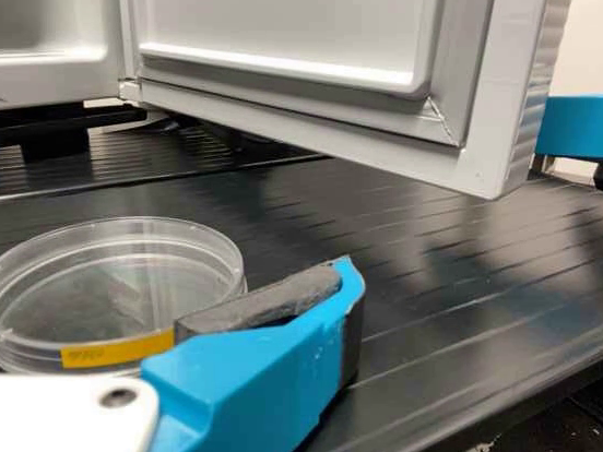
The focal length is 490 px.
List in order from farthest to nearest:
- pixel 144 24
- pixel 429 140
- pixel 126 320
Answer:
pixel 144 24
pixel 429 140
pixel 126 320

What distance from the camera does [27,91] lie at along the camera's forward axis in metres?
0.40

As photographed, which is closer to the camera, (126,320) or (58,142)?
(126,320)

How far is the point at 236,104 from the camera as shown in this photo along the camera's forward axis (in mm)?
348

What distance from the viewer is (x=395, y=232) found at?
0.965ft

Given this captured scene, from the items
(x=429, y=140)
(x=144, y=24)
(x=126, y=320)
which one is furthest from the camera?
(x=144, y=24)

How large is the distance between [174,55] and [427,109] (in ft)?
0.74

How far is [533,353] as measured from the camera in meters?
0.19

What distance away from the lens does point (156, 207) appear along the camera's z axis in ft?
1.03

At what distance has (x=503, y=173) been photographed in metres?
0.22

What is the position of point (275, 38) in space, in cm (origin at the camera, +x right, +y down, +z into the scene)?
(-1.6, -11.5, 29.9)

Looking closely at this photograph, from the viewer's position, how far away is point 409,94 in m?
0.23

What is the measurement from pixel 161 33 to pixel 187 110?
6.6 centimetres

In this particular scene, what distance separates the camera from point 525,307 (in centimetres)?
22.5

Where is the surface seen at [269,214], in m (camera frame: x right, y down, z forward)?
(-0.021, -0.007, 0.312)

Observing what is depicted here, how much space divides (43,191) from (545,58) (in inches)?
12.37

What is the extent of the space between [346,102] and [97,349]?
0.603 ft

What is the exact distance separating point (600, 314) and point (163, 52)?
34.1 centimetres

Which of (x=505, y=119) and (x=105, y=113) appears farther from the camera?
(x=105, y=113)

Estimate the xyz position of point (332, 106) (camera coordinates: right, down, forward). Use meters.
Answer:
(0.018, -0.068, 0.279)

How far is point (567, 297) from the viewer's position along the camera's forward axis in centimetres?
23.5

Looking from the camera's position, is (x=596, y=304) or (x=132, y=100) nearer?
(x=596, y=304)

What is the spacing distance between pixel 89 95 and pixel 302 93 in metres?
0.26
